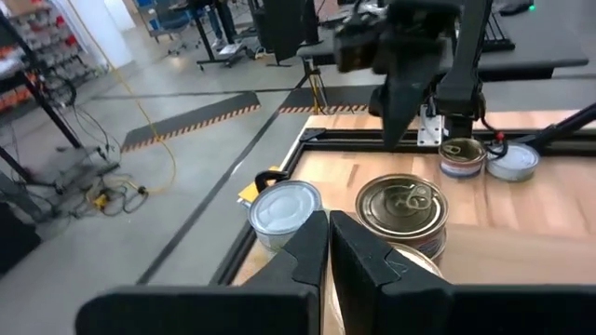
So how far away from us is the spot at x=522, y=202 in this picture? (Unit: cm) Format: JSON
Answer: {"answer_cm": 52.5}
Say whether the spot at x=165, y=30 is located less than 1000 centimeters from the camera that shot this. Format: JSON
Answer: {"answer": true}
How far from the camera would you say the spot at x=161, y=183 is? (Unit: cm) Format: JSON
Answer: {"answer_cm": 237.8}
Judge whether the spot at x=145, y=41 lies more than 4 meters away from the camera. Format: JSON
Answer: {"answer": true}
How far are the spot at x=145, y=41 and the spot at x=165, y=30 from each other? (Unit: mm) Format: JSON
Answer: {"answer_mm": 817}
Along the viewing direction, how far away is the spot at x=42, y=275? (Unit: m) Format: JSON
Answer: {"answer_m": 1.838}
